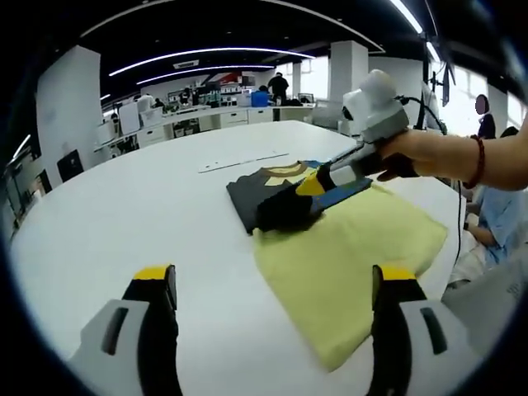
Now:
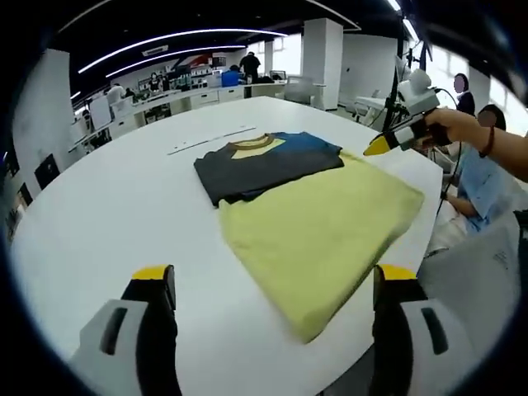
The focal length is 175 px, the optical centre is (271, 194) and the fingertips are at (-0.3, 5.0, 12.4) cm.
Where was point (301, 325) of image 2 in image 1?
[326, 354]
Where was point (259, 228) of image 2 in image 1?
[292, 260]
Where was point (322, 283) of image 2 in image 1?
[349, 315]
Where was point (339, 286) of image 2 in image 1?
[364, 319]
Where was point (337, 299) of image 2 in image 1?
[361, 332]
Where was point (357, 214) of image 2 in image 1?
[384, 247]
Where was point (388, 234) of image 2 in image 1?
[412, 268]
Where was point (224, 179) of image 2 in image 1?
[258, 206]
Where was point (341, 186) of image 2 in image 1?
[369, 217]
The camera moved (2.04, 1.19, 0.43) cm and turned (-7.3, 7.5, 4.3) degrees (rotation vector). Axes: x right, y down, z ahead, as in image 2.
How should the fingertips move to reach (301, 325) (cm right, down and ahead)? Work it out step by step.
Match in image 1: (326, 354)
Lens distortion: too large to triangulate
Estimated depth ≈ 12.9 cm
Right of the camera ≈ 2.9 cm
Down from the camera ≈ 12.5 cm
From the fingertips = (right, down, depth) − fingertips = (2.9, 12.5, 12.9) − (-0.3, 5.0, 12.4) = (3.2, 7.5, 0.5) cm
Between the fingers? no
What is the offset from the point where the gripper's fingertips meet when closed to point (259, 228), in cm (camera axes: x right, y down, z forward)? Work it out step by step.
Match in image 1: (292, 260)
Lens distortion: too large to triangulate
Estimated depth ≈ 23.4 cm
Right of the camera ≈ -1.7 cm
Down from the camera ≈ 4.7 cm
From the fingertips = (right, down, depth) − fingertips = (-1.7, 4.7, 23.4) − (-0.3, 5.0, 12.4) = (-1.4, -0.3, 11.0) cm
Between the fingers? no
